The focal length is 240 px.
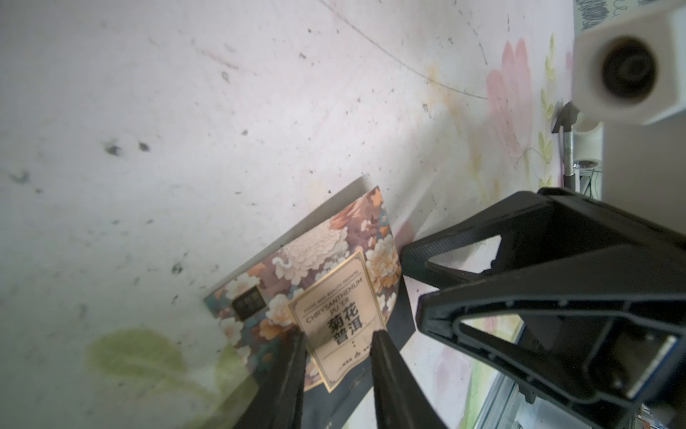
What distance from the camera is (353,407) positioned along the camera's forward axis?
0.390 ft

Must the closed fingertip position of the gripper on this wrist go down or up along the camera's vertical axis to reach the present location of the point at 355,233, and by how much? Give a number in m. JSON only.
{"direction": "up", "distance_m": 0.041}

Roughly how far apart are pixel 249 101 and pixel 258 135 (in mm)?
11

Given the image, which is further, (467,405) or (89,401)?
(467,405)

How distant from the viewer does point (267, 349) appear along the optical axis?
91 mm

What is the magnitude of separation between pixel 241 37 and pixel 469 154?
162mm

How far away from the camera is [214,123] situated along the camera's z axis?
0.08 metres

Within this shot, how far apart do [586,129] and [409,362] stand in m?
0.37

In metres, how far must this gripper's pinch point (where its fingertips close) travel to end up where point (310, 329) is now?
0.01

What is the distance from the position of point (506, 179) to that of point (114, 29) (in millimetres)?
265

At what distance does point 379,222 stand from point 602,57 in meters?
0.10

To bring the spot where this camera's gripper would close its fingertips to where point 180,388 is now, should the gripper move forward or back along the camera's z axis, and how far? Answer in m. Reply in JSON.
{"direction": "back", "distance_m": 0.021}

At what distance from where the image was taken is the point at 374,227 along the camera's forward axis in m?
0.11

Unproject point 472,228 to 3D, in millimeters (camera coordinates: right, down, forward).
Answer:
(69, 10, 123)

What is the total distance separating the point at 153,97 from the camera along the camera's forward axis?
6.6 centimetres

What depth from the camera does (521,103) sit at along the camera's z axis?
0.23m

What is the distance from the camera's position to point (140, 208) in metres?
0.07

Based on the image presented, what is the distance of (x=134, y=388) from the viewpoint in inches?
2.67

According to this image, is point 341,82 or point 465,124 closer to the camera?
point 341,82

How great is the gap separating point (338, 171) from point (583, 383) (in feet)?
0.40

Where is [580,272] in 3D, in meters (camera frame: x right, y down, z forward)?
(0.085, 0.021, 0.084)

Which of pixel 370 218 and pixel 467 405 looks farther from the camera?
pixel 467 405

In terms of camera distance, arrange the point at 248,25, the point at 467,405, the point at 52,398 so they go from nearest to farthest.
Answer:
the point at 52,398 < the point at 248,25 < the point at 467,405

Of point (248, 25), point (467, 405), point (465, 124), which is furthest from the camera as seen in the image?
point (467, 405)

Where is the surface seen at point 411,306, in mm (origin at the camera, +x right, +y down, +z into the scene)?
(43, 54, 142)

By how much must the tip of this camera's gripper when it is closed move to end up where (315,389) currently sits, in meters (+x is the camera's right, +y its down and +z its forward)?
(-0.010, 0.023, 0.009)

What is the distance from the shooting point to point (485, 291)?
3.61 inches
